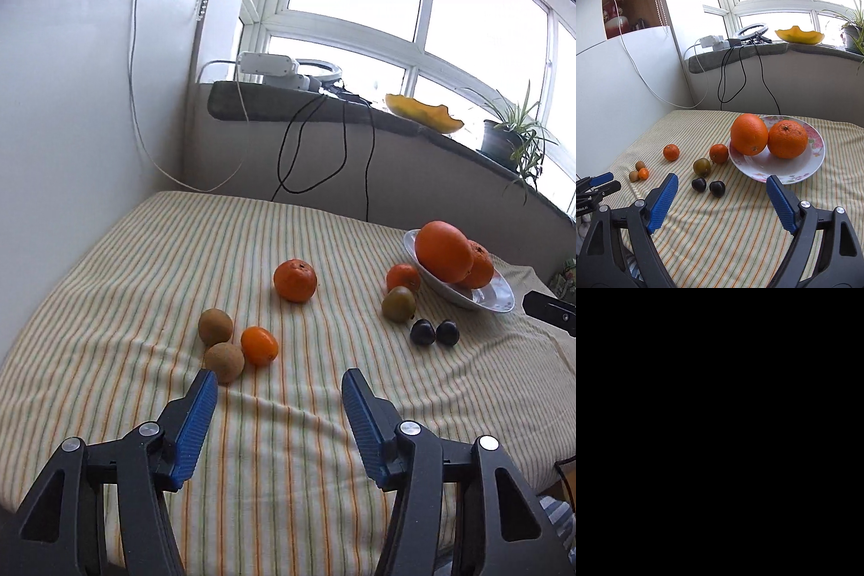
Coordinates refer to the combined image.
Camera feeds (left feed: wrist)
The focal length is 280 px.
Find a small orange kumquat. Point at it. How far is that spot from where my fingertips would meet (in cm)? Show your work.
Where the fingertips would meet: pixel (279, 374), depth ~ 13.1 cm
Small orange kumquat: pixel (259, 345), depth ~ 18.3 cm
Ahead = object depth - fingertip depth = 18.3 - 13.1 = 5.2 cm
Right of the fingertips ~ -1.3 cm
Down from the fingertips ~ -0.6 cm
Straight-line distance = sqrt(ahead**2 + right**2 + down**2) = sqrt(5.2**2 + (-1.3)**2 + (-0.6)**2) = 5.4 cm
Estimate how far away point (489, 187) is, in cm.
49.0
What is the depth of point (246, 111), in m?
0.437
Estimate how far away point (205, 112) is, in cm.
43.9
